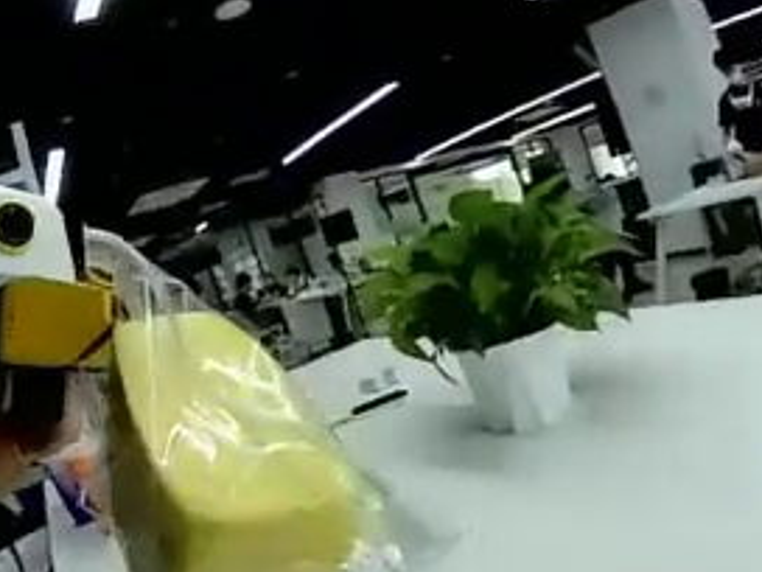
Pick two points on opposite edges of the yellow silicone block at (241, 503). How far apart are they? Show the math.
Actual span ≈ 4.2 cm
Edge pixels: (152, 505), (362, 501)
Apparent span = sqrt((362 - 152)^2 + (505 - 501)^2) = 210 px
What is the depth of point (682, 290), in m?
3.813
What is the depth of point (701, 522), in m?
0.396
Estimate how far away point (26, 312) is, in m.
0.166
